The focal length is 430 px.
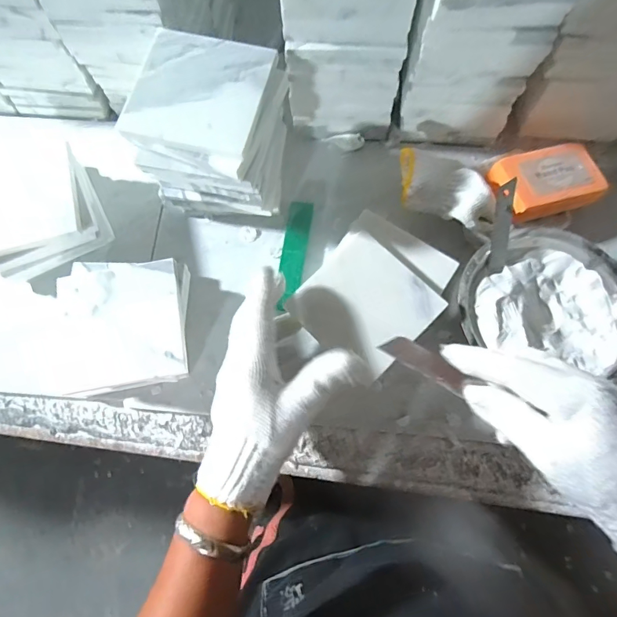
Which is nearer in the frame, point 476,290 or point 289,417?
point 289,417

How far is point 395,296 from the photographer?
36.5cm

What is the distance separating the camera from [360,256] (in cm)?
37.7

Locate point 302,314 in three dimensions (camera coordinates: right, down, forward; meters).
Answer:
(-0.005, 0.005, 0.363)

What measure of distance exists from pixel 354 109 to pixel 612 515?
0.39m

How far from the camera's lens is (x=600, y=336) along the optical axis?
0.38m

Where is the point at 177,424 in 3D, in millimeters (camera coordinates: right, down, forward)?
(-123, 109, 399)

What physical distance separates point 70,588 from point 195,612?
3.360 ft

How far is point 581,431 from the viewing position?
0.821ft

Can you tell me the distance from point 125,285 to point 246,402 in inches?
6.00

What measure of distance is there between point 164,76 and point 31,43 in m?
0.16

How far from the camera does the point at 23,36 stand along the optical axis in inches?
14.76

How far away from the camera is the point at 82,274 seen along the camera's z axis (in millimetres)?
369

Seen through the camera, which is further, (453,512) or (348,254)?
(453,512)

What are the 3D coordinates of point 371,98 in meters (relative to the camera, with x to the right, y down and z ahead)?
(0.061, -0.200, 0.406)

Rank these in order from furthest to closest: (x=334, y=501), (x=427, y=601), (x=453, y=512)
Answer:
(x=334, y=501), (x=453, y=512), (x=427, y=601)

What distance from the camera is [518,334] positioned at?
365 millimetres

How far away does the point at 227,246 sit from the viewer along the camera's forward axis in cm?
43.4

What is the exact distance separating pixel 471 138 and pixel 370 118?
0.11 metres

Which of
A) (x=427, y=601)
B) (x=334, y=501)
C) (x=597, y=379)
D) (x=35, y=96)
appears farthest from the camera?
(x=334, y=501)

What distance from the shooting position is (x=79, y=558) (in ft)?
3.44

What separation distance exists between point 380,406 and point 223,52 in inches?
12.71

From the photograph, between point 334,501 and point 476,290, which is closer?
point 476,290
